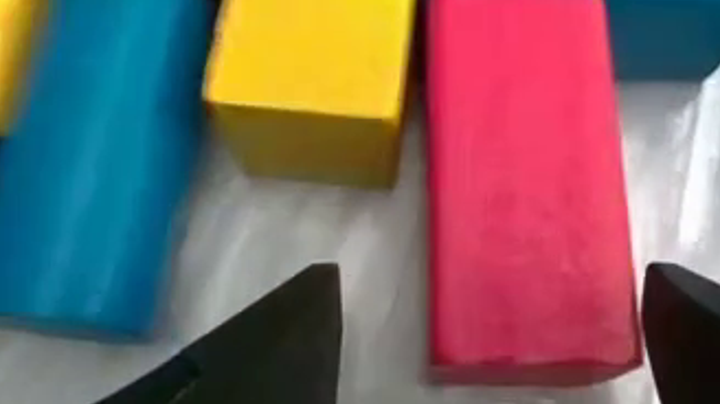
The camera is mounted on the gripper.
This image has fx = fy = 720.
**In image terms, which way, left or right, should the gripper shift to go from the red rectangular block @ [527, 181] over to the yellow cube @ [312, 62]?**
left

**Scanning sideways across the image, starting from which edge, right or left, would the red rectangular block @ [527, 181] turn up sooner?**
right

